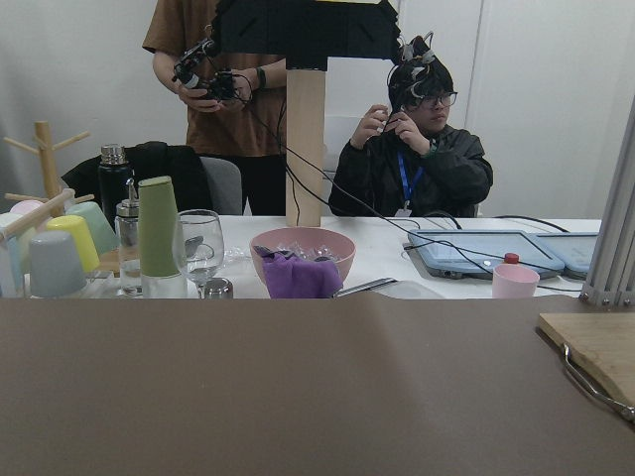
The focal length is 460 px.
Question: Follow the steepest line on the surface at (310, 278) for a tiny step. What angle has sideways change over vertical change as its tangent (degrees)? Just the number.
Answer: 15

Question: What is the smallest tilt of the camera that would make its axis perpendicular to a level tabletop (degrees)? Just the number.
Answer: 69

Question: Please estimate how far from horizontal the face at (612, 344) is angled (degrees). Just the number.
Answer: 1

